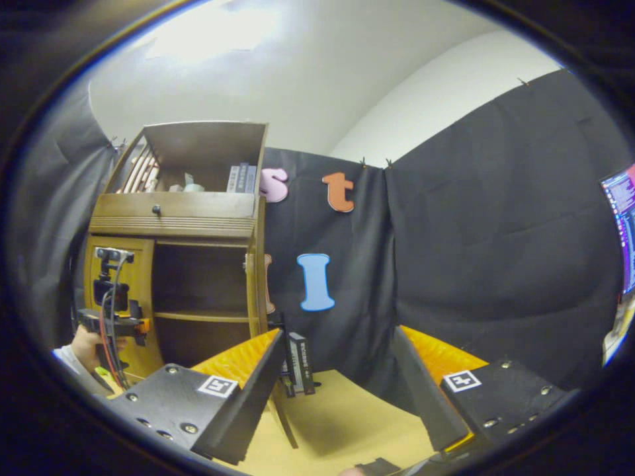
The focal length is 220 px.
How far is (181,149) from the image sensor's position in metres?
0.77

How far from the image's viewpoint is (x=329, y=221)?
3.769 feet

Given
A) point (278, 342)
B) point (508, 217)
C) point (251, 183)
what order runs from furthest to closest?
1. point (251, 183)
2. point (508, 217)
3. point (278, 342)

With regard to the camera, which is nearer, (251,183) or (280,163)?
(251,183)

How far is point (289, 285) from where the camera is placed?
935 millimetres

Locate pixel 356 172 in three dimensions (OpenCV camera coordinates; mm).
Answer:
(264, -511, 1382)

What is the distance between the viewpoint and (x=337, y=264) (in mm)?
1067

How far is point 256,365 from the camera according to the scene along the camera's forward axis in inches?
3.80

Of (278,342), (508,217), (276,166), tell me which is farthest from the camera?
(276,166)

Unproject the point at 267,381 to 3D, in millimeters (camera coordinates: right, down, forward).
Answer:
(-32, 95, 97)

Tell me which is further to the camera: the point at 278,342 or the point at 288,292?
the point at 288,292

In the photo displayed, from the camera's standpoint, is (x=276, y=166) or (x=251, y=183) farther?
(x=276, y=166)

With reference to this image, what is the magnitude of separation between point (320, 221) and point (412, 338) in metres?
1.02

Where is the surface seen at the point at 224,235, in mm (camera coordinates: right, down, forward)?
(-244, -10, 521)

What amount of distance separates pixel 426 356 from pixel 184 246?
23.75 inches

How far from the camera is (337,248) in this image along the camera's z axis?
1100 millimetres

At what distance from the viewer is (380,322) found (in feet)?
3.35

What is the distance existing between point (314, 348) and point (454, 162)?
121.5 cm

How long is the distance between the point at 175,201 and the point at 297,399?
2.551 ft

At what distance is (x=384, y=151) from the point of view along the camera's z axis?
1490 millimetres

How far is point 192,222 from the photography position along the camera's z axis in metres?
0.50

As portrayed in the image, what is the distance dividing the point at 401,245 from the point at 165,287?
120.0cm

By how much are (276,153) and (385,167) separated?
0.79 metres
